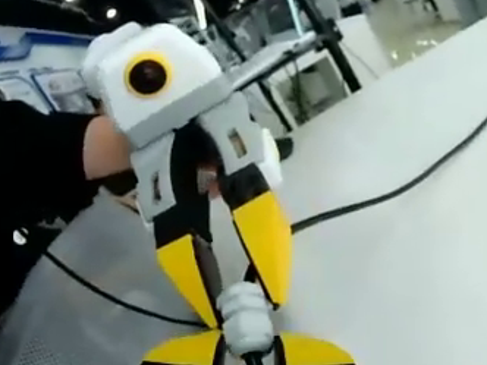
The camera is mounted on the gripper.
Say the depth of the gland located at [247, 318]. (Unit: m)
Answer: Maybe 0.109 meters.
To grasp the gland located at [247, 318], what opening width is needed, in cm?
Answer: I'd put it at 2.0 centimeters.
